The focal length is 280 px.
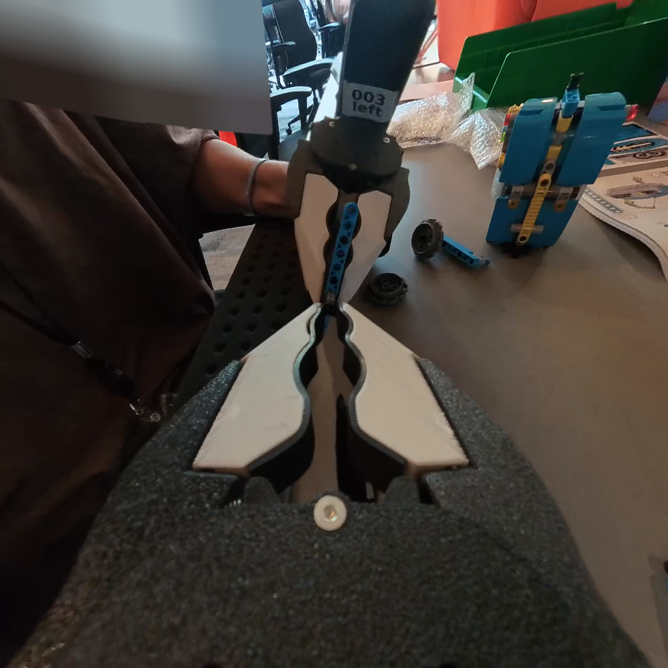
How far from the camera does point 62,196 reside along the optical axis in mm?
238

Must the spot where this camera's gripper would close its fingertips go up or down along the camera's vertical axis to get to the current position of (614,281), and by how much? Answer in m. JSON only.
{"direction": "up", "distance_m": 0.029}

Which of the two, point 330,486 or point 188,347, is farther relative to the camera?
point 188,347

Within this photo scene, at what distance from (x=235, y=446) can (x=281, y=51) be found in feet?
12.73

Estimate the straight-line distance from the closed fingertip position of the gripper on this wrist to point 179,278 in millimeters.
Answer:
285

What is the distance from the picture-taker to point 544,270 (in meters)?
0.26

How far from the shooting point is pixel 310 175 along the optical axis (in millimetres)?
201

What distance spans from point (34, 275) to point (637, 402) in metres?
0.43

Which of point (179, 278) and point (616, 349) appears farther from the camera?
point (179, 278)

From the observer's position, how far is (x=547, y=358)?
0.678ft

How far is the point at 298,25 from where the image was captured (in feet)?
8.64

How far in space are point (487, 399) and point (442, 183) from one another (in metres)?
0.34

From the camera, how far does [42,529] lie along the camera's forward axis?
0.21 metres

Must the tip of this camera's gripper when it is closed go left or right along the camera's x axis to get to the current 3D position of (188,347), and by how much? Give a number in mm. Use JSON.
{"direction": "left", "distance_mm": 179}

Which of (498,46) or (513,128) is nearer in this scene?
(513,128)

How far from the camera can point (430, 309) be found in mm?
256

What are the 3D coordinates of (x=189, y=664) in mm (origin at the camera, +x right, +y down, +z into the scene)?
(-19, 43, 36)

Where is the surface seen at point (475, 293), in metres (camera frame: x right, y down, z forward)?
(0.130, -0.037, 0.259)

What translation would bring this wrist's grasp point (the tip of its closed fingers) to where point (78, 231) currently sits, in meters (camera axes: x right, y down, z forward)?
(-0.225, -0.076, 0.096)

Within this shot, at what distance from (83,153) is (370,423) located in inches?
13.57

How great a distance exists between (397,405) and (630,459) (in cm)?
17.9

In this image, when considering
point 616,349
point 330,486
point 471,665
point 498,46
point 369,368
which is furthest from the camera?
point 498,46

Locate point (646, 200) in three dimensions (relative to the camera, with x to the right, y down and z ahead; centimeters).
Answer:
(32.2, -13.7, 28.8)

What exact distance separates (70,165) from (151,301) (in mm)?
137

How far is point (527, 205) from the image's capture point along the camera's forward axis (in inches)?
9.37

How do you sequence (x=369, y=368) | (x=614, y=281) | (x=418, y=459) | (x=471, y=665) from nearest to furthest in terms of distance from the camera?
(x=471, y=665) → (x=418, y=459) → (x=369, y=368) → (x=614, y=281)

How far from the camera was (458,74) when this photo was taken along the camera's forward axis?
1.811 ft
